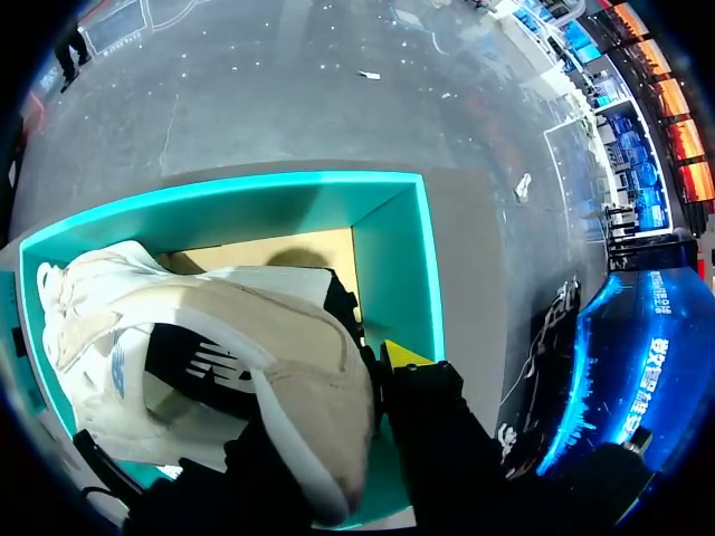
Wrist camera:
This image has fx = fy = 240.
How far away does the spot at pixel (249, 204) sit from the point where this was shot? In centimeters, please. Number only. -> 13.1
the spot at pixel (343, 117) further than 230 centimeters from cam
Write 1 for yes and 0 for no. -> 0
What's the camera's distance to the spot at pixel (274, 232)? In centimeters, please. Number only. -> 21.5
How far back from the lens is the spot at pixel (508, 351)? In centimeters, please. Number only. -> 148.6
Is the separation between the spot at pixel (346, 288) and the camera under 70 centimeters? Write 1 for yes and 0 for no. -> 1
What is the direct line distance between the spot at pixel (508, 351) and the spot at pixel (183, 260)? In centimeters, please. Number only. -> 198.7
